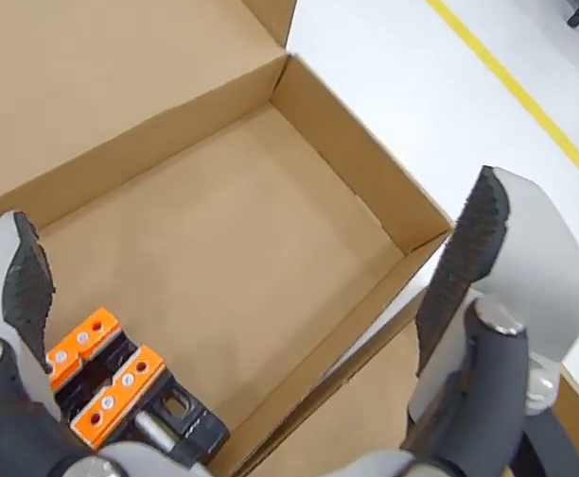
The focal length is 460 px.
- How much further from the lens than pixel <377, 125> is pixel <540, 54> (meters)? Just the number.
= 0.493
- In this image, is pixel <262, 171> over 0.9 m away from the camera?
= no
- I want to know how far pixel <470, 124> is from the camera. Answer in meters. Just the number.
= 1.681
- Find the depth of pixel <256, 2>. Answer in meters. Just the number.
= 0.380
